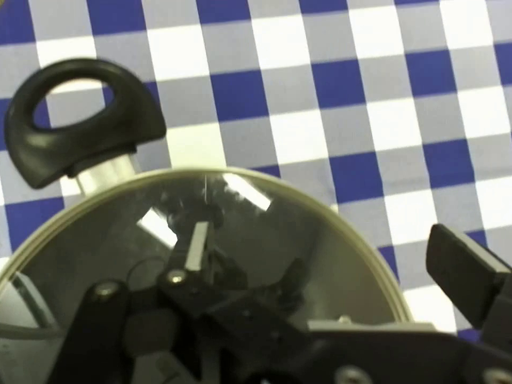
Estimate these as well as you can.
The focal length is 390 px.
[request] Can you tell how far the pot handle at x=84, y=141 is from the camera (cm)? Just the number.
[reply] 21.3
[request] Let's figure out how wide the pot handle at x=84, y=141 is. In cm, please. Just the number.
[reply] 5.8
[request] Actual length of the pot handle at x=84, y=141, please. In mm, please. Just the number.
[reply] 82
